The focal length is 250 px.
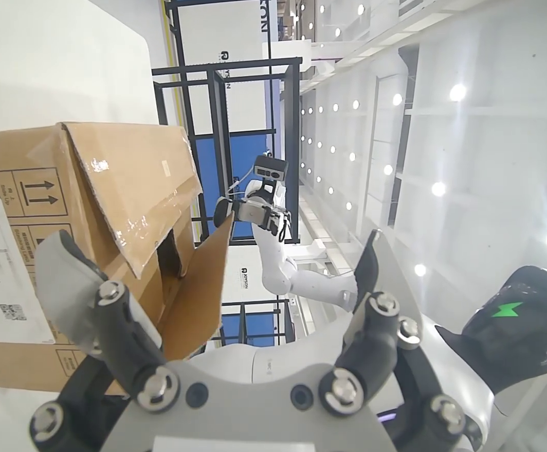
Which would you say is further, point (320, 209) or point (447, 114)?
point (320, 209)

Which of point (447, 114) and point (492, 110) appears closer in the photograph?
point (492, 110)

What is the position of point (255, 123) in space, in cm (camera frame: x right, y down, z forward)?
(-21.4, -121.2, 287.3)

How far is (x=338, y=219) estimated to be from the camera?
6997mm

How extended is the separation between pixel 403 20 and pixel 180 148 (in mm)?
5564

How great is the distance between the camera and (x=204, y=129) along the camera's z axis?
2.91m

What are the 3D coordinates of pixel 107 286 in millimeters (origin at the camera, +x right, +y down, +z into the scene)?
(-53, 19, 73)

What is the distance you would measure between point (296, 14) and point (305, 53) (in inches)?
37.96

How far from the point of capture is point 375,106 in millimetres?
5675

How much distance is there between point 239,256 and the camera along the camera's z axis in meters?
3.73

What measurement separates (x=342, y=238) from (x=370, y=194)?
1.44 m

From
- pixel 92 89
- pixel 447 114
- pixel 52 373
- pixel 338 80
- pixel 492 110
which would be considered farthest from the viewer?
pixel 338 80

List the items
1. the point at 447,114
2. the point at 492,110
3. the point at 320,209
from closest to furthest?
the point at 492,110
the point at 447,114
the point at 320,209

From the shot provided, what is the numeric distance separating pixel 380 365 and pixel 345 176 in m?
6.94

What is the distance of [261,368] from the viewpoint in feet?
1.83

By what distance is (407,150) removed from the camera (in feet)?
17.03

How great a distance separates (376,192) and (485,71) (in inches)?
114.97

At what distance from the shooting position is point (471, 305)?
437.9cm

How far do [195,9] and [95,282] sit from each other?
10.777 feet

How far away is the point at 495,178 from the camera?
3895 millimetres

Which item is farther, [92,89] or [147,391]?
[92,89]

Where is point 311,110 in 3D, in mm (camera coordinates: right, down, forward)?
(1050, -3157, 6756)

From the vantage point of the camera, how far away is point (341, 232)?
22.886ft
